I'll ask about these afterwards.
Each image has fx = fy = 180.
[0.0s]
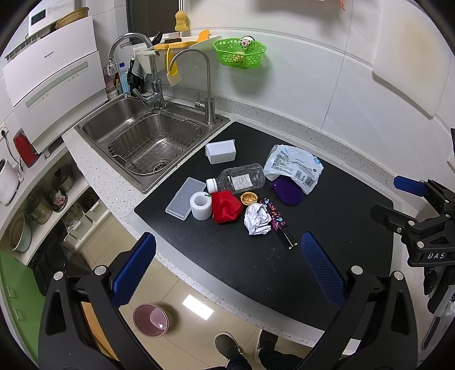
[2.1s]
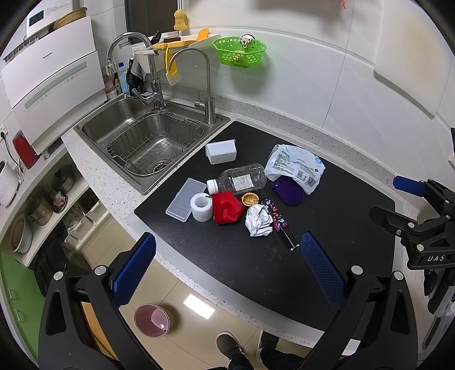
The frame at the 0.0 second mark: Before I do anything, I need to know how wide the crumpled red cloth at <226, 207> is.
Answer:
Approximately 60 mm.
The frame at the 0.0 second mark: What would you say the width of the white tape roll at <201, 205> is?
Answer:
Best guess: 41 mm.
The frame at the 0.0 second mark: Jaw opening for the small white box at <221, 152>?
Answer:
The small white box at <221, 152>: about 77 mm.
